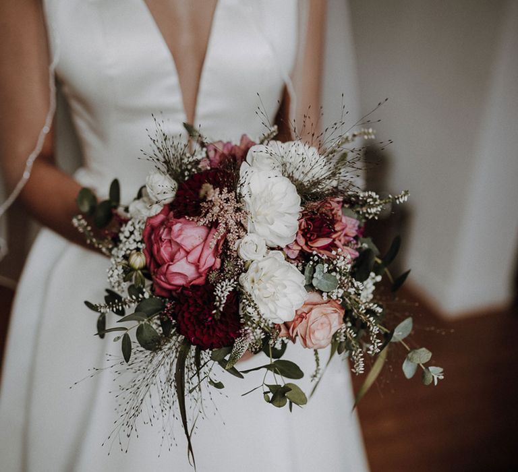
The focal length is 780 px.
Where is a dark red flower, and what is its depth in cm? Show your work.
Position in the image: (206, 317)
Endpoints: (177, 297), (237, 337)
Span in the image = √((237 − 177)² + (337 − 297)²) = 72 px
Physical span ≈ 8.1 cm
Distance from the camera = focal length × physical span / span in the image = 780 × 8.1 / 72 = 87.8 cm
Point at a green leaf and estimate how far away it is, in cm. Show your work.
Position in the image: (182, 392)
Endpoints: (183, 340), (194, 468)
Span in the image = √((194 − 183)² + (468 − 340)²) = 128 px
Physical span ≈ 14.5 cm
Distance from the camera = focal length × physical span / span in the image = 780 × 14.5 / 128 = 88.4 cm
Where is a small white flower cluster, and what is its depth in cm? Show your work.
Position in the image: (124, 251)
Endpoints: (112, 287), (137, 219)
Span in the image = √((137 − 112)² + (287 − 219)²) = 72 px
Physical span ≈ 9.1 cm
Distance from the camera = focal length × physical span / span in the image = 780 × 9.1 / 72 = 98.6 cm
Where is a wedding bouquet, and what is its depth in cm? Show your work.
Position in the image: (244, 268)
Endpoints: (109, 276), (395, 254)
Span in the image = √((395 − 109)² + (276 − 254)²) = 287 px
Physical span ≈ 33.6 cm
Distance from the camera = focal length × physical span / span in the image = 780 × 33.6 / 287 = 91.3 cm
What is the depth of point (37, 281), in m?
1.258
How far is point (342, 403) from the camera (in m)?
1.255
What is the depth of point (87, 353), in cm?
115.7
